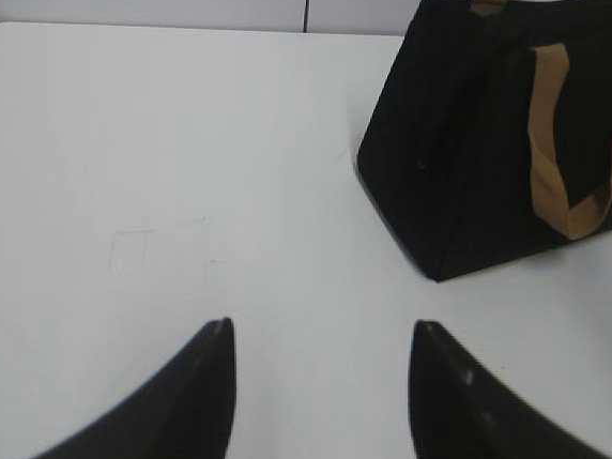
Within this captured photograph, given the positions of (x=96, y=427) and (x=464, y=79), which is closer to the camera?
(x=96, y=427)

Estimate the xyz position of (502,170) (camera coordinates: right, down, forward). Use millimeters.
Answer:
(130, -39, 347)

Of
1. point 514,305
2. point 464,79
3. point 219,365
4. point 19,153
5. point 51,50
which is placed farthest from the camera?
point 51,50

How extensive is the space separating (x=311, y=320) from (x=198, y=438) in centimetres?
31.3

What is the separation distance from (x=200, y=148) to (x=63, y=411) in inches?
10.41

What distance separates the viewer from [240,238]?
0.448m

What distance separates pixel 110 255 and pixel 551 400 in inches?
13.73

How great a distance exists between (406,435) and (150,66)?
1.573 feet

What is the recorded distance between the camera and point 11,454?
1.099 ft

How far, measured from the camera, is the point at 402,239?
44.0 centimetres

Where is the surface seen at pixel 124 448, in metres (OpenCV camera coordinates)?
(-0.024, 0.029, 0.071)

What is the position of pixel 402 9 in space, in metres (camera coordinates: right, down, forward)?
(0.116, -0.265, 0.627)

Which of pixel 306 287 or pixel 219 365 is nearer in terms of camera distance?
pixel 219 365

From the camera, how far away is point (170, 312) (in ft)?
1.316

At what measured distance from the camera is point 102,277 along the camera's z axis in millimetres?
419

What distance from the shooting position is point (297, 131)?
1.777 feet

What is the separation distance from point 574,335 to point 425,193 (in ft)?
0.510

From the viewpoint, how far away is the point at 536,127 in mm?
328

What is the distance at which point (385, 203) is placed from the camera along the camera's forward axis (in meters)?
0.454

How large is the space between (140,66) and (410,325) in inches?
16.78

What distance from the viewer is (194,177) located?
492mm

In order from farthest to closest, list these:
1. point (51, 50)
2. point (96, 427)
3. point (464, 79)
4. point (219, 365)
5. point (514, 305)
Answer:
point (51, 50) > point (514, 305) > point (464, 79) > point (219, 365) > point (96, 427)

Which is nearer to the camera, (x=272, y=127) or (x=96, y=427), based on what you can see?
(x=96, y=427)
